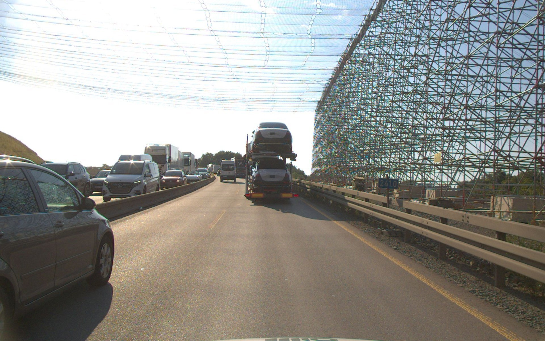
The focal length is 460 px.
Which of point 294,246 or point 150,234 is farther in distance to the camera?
point 150,234

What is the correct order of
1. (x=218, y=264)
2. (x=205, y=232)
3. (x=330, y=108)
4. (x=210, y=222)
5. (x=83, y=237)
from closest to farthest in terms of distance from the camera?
1. (x=83, y=237)
2. (x=218, y=264)
3. (x=205, y=232)
4. (x=210, y=222)
5. (x=330, y=108)

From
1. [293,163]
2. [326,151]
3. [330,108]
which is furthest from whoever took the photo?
[326,151]

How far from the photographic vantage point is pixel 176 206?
19232 mm

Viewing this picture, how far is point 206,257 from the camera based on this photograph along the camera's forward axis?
803 cm

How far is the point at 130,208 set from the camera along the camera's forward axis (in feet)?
53.7

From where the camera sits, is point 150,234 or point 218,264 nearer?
point 218,264

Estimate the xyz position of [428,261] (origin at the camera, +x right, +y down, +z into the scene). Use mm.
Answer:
(2644, 1564, 8009)

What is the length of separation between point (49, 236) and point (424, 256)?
6.45 m

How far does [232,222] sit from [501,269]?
836 centimetres

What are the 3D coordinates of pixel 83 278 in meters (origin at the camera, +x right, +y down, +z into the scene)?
(-2.21, 1.20, 5.22)

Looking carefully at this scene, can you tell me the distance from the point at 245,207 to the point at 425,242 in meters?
10.3

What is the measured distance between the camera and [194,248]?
9.07m

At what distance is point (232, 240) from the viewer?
33.1 feet

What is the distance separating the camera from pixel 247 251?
8.84 meters

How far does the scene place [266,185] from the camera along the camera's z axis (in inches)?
824

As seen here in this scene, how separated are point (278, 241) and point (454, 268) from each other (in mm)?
3992

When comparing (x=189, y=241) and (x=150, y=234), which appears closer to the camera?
(x=189, y=241)

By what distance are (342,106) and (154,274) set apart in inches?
2081

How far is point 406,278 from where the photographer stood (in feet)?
22.0

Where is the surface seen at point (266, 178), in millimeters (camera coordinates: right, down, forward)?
(-452, 443, 20919)

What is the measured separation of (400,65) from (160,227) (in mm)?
22914

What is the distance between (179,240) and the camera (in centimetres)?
988
